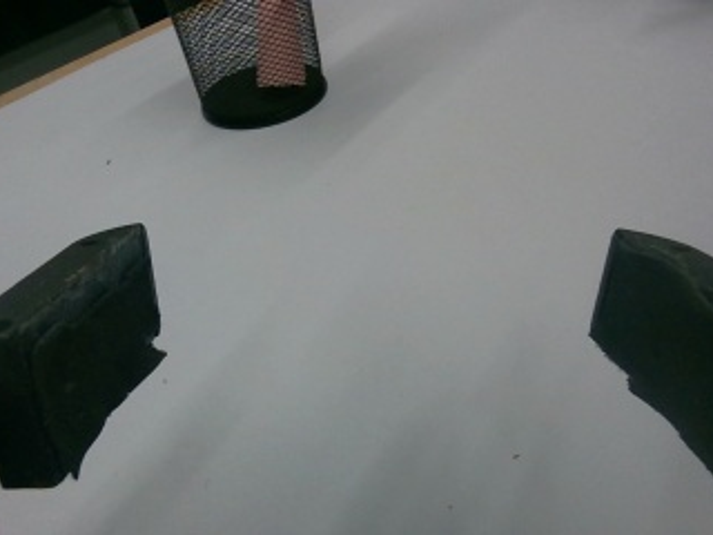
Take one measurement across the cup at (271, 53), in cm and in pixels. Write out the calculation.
True size: about 7.9 cm
Opposite edges: (189, 68), (316, 45)
Size in the image = sqrt((316 - 189)^2 + (68 - 45)^2) = 129 px
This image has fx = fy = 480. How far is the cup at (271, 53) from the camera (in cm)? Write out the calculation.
Depth = focal length * true size / size in the image = 480 * 7.9 / 129 = 29.4 cm
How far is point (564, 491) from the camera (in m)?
0.121
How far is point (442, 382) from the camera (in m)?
0.149
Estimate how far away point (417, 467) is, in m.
0.131
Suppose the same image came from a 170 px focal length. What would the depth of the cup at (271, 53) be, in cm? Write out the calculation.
Depth = focal length * true size / size in the image = 170 * 7.9 / 129 = 10.4 cm
